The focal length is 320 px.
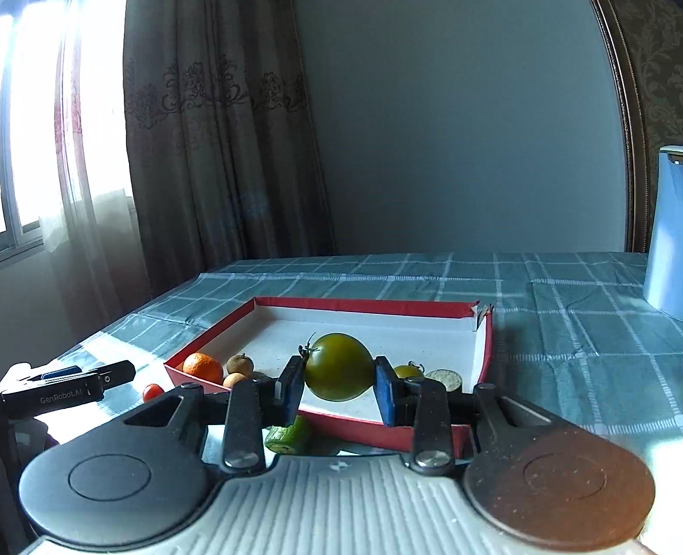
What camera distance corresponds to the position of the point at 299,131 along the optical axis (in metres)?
1.324

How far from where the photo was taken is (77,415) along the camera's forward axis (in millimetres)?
265

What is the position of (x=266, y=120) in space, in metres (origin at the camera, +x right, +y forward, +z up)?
(-0.303, 1.187, 0.637)

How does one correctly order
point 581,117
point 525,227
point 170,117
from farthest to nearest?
point 525,227 → point 170,117 → point 581,117

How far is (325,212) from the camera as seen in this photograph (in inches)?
57.28

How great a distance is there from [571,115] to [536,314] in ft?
2.714

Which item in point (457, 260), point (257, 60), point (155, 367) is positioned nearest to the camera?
point (155, 367)

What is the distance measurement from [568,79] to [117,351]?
1331 mm

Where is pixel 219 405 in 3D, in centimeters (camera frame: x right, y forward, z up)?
(-3.7, 8.7, -3.8)

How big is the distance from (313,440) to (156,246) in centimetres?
91.8

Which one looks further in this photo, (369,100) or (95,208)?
(369,100)

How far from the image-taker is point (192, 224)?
38.65 inches

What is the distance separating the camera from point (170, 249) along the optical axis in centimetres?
98.7

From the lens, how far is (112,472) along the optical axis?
4.2cm

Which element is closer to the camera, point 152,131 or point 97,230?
point 97,230

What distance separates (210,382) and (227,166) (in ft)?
3.055

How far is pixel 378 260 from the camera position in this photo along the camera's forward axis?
66.4cm

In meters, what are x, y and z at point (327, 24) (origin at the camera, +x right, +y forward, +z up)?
(-0.056, 1.114, 1.115)

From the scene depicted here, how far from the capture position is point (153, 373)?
356 millimetres

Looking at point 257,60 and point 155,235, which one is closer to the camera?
point 155,235

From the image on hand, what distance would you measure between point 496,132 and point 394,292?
2.620 ft

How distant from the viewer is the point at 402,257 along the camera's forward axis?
0.658m

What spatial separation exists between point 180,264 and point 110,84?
2.256ft
